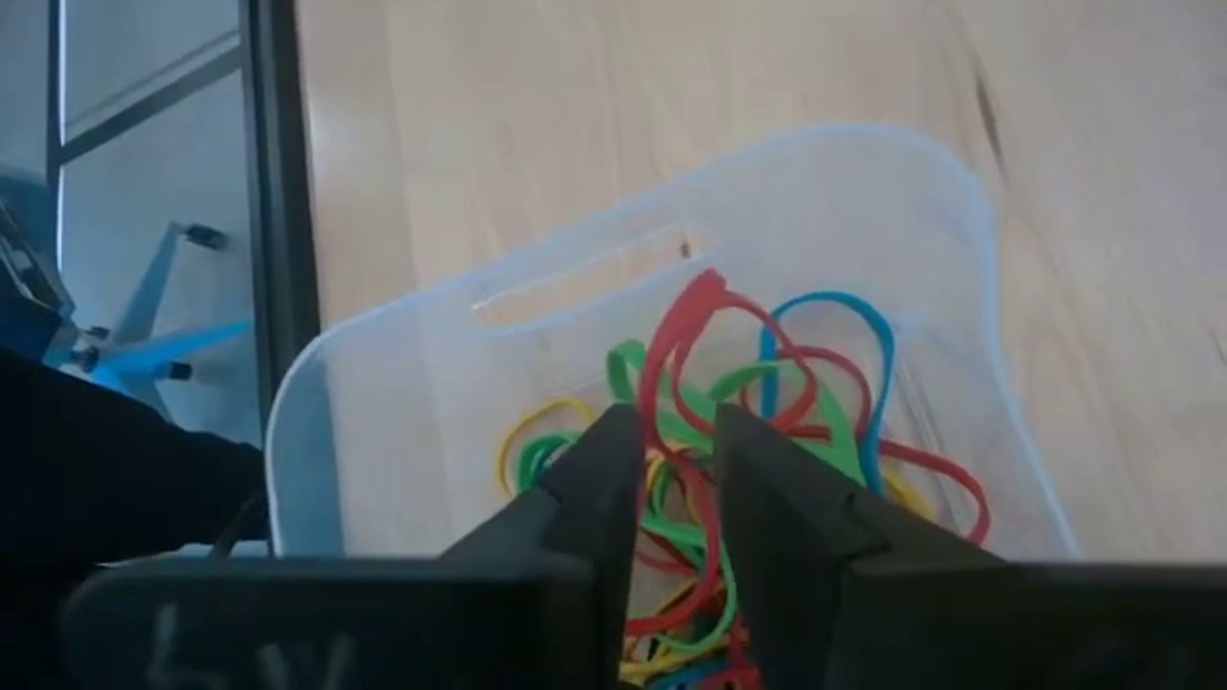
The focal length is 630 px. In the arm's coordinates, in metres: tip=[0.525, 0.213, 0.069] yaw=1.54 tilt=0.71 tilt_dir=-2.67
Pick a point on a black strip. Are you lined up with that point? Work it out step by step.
Black strip: pixel (282, 242)
Spot straight below the gripper: (745, 468)
Gap right in the image ≈ -0.174 m
Gap up in the image ≈ 0.089 m
Image right, in the arm's axes = (cos(yaw), sin(yaw)) = (cos(1.54), sin(1.54)) = (0.031, 1.000)
Image up, in the arm's axes = (-sin(yaw), cos(yaw)) = (-1.000, 0.031)
Move = gap right × image right + gap up × image up = -0.174 × (0.031, 1.000) + 0.089 × (-1.000, 0.031) = (-0.094, -0.171) m
New position = tip + move = (0.525, 0.213) + (-0.094, -0.171) = (0.431, 0.042) m
Length of the move = √((-0.094)² + (-0.171)²) = 0.195 m
Lined up (within 0.02 m)? 0.195 ≥ 0.02, so no
